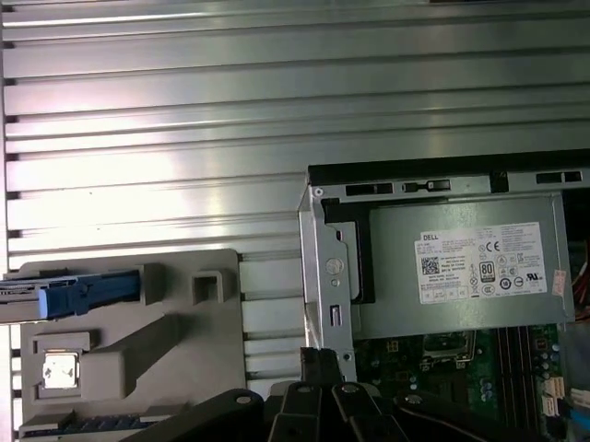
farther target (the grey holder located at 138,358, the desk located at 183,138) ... desk
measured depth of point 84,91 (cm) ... 37.7
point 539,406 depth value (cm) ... 34.8
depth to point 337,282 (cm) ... 19.9
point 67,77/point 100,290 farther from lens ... point 67,77
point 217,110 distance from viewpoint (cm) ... 37.9
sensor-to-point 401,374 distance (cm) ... 34.6
